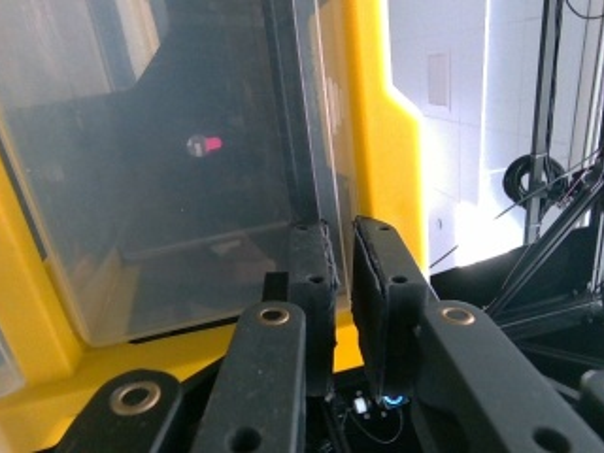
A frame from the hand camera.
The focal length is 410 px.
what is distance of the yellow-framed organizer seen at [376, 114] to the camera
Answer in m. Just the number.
0.08
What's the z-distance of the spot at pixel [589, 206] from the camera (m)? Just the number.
1.24
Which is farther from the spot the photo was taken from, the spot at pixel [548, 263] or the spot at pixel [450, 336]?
spot at pixel [548, 263]
